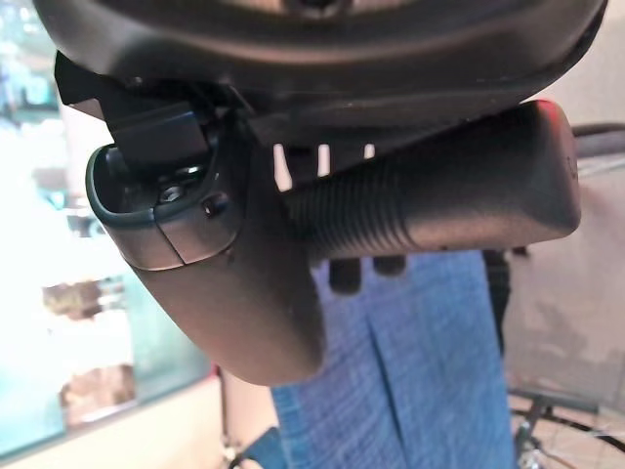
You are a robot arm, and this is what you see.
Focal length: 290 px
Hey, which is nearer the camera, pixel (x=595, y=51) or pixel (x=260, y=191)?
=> pixel (x=260, y=191)
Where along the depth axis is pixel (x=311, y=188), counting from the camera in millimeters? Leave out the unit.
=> 93
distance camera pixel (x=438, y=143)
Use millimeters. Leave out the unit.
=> 74
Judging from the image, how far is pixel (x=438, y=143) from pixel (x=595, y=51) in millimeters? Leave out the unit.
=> 688
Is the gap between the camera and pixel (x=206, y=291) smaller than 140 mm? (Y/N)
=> Y
